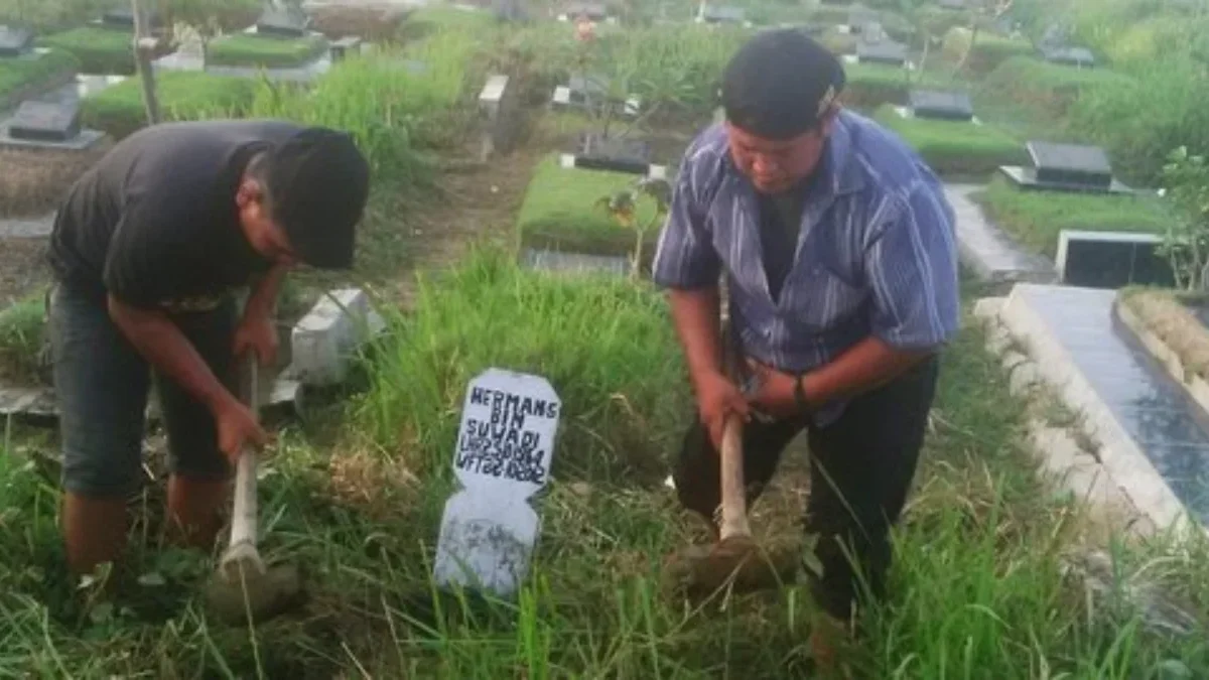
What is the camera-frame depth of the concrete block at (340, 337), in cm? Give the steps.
Edges: (361, 288), (293, 379)
Real size across the line of sight ≈ 33.5 cm
Size in the image = √((361 − 293)² + (379 − 288)²) = 114 px
Focal length ≈ 1480 px
Depth = focal length × real size / size in the image = 1480 × 33.5 / 114 = 434.9 cm
